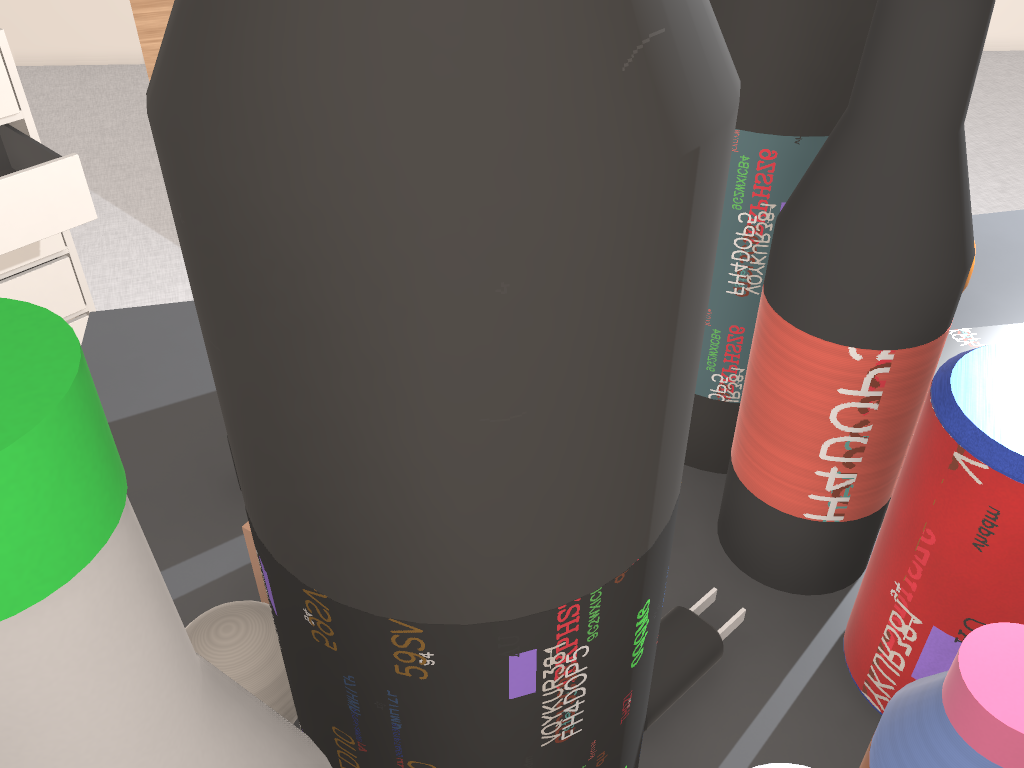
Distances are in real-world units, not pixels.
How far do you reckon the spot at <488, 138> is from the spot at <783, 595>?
Between the spot at <488, 138> and the spot at <783, 595>, the distance is 11.5 inches.
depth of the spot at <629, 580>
Measured from the camera, the spot at <629, 580> is 6.6 inches away.
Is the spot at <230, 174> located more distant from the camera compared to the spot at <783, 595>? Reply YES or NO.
NO
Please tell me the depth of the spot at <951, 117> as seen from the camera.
The camera is separated from the spot at <951, 117> by 10.1 inches.
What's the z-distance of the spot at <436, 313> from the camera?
The spot at <436, 313> lies at roughly 4.6 inches from the camera.
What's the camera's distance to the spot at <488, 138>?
The range from the camera to the spot at <488, 138> is 4.2 inches.
